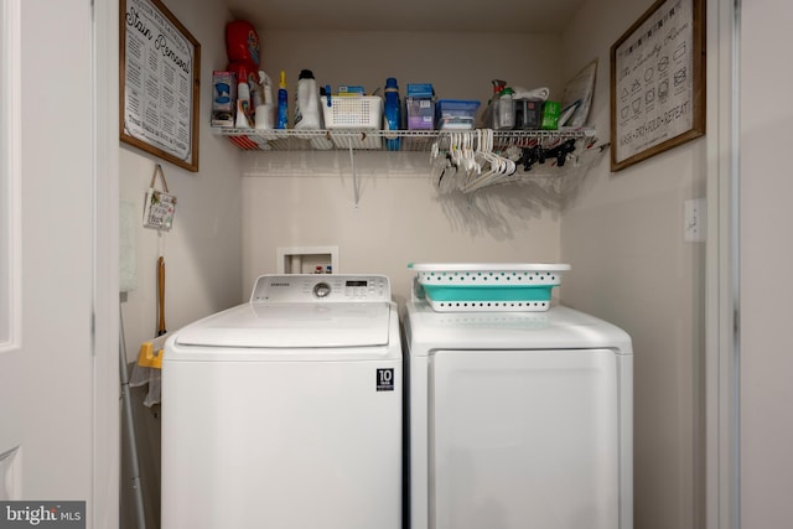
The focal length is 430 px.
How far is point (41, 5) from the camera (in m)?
0.853
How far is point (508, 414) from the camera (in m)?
1.184
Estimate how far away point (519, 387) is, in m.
1.184
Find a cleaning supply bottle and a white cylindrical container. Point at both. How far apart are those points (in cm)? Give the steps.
Cleaning supply bottle: pixel (392, 114), depth: about 171.6 cm
White cylindrical container: pixel (307, 102), depth: about 169.2 cm
Difference across the image: about 33.3 cm
Depth difference = 171.6 - 169.2 = 2.4 cm
Total distance = sqrt(difference across the image^2 + depth difference^2) = sqrt(33.3^2 + 2.4^2) = 33.4 cm
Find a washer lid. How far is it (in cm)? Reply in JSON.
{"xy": [291, 327], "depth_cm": 122.5}
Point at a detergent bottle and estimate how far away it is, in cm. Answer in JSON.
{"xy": [283, 103], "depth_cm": 171.6}
